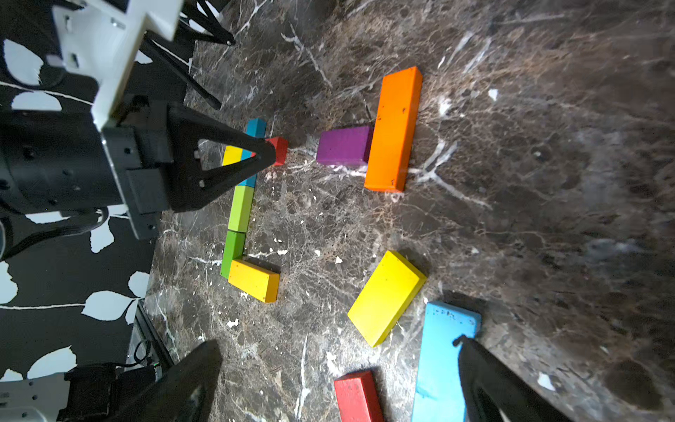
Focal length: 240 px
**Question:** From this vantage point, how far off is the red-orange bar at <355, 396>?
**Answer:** 17.4 centimeters

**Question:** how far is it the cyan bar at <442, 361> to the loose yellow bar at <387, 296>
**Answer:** 4.7 centimeters

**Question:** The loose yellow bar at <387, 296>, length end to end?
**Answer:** 6.3 centimeters

